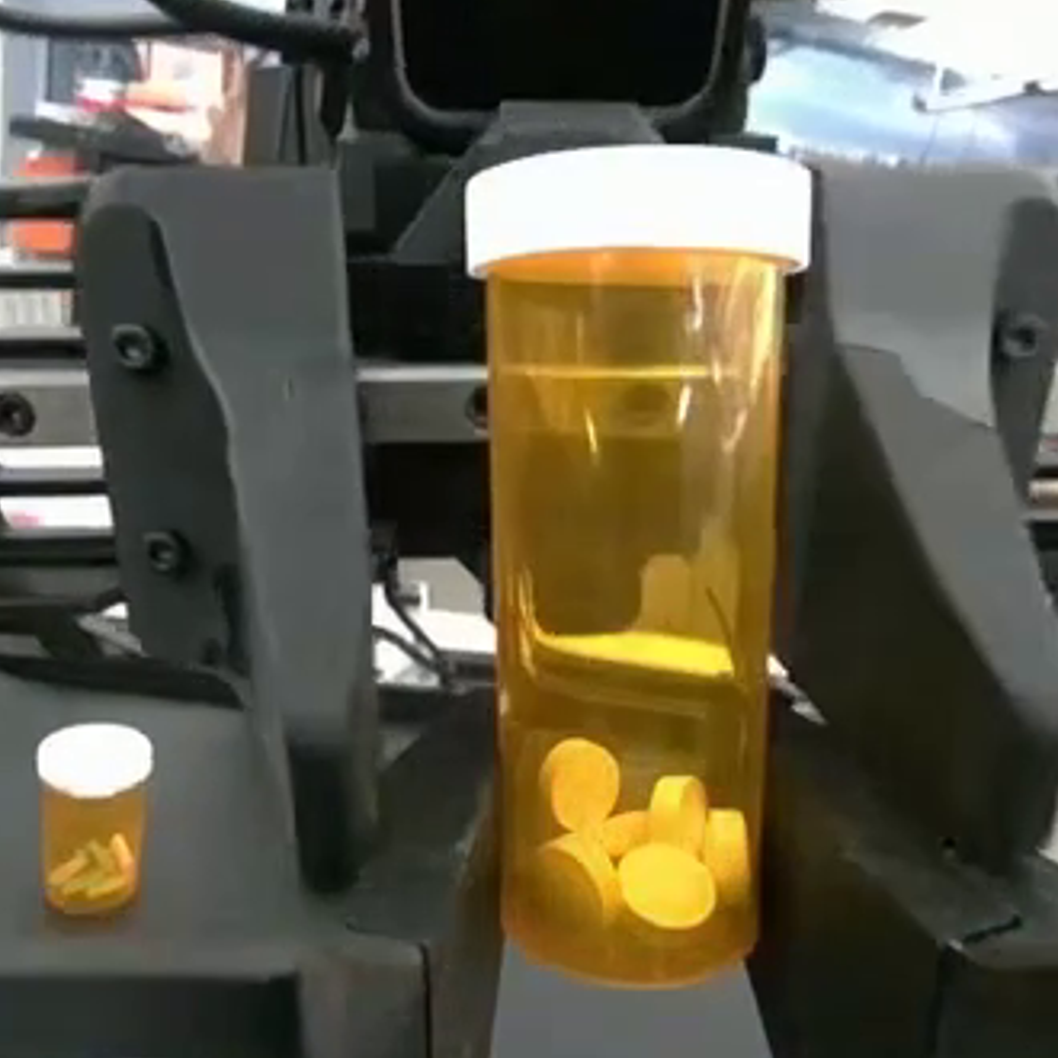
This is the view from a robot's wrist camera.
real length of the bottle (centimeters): 6.4
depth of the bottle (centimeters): 8.1
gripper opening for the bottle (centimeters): 2.3
